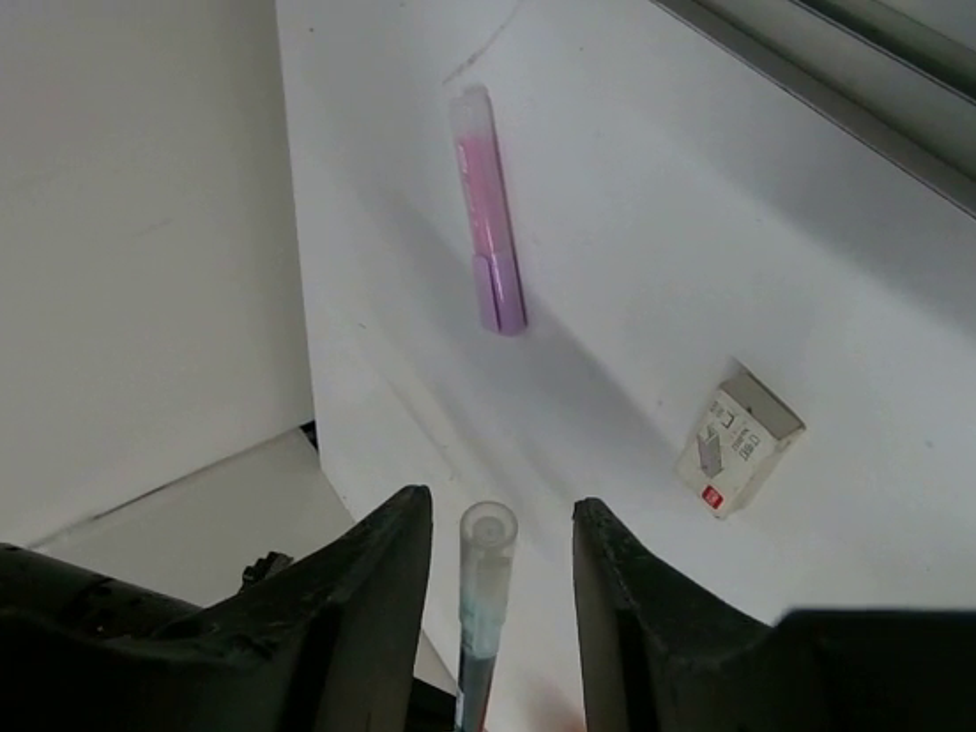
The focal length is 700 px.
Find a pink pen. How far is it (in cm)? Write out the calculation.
Position in the image: (488, 213)
Edge pixels: (466, 90), (506, 335)
Apparent size = √((506 - 466)² + (335 - 90)²) = 248 px
Physical size ≈ 11.9 cm
Distance from the camera = focal length × physical size / apparent size = 700 × 11.9 / 248 = 33.6 cm
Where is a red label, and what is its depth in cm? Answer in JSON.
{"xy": [713, 497], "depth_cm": 27.8}
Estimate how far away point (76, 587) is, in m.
0.262
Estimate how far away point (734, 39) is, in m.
0.213
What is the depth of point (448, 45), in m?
0.331
